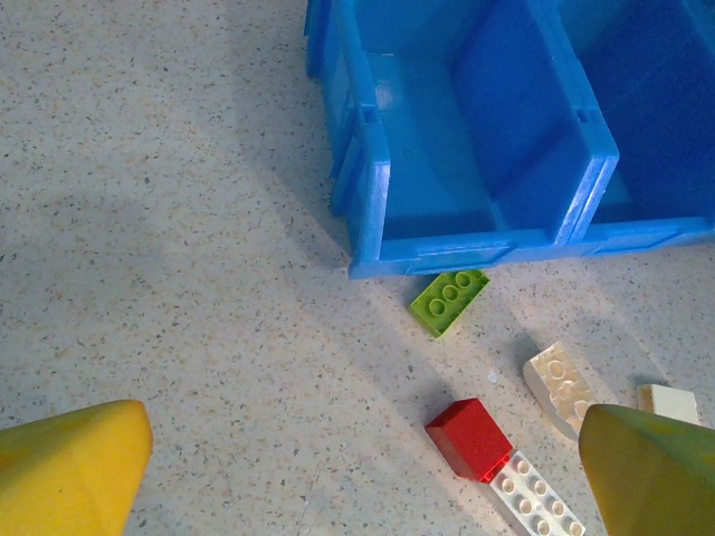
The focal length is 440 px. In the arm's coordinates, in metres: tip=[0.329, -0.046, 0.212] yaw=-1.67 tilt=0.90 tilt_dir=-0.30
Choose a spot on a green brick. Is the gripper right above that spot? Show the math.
Green brick: at (449, 299)
Where the gripper would land: (287, 443)
Offset right in the image ≈ 0.111 m
Offset up in the image ≈ 0.098 m
Image right, in the arm's axes = (cos(yaw), sin(yaw)) = (cos(-1.67), sin(-1.67)) = (-0.099, -0.995)
Image up, in the arm's axes = (-sin(yaw), cos(yaw)) = (0.995, -0.099)
Move = offset right · image right + offset up · image up = 0.111 · (-0.099, -0.995) + 0.098 · (0.995, -0.099) = (0.087, -0.120) m
New position = tip + move = (0.329, -0.046) + (0.087, -0.120) = (0.416, -0.166) m
Distance to move = √(0.087² + (-0.120)²) = 0.148 m
Lined up (within 0.02 m)? 0.148 ≥ 0.02, so no
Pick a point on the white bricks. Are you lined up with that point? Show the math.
White bricks: at (561, 385)
Where the gripper would land: (287, 443)
Offset right in the image ≈ 0.188 m
Offset up in the image ≈ 0.039 m
Image right, in the arm's axes = (cos(yaw), sin(yaw)) = (cos(-1.67), sin(-1.67)) = (-0.099, -0.995)
Image up, in the arm's axes = (-sin(yaw), cos(yaw)) = (0.995, -0.099)
Move = offset right · image right + offset up · image up = 0.188 · (-0.099, -0.995) + 0.039 · (0.995, -0.099) = (0.020, -0.191) m
New position = tip + move = (0.329, -0.046) + (0.020, -0.191) = (0.349, -0.237) m
Distance to move = √(0.020² + (-0.191)²) = 0.192 m
Lined up (within 0.02 m)? 0.192 ≥ 0.02, so no
